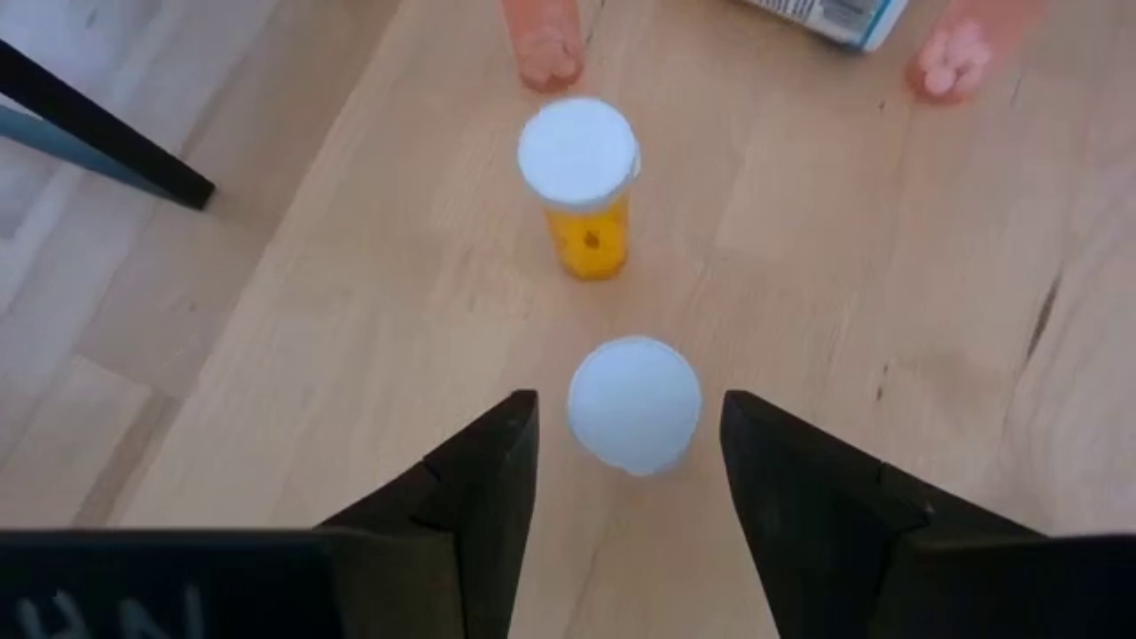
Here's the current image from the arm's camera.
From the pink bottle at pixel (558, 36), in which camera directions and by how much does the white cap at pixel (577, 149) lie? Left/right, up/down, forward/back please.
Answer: 0.6 centimeters to the right; 5.0 centimeters down; 5.1 centimeters back
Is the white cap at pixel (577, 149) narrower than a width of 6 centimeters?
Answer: yes
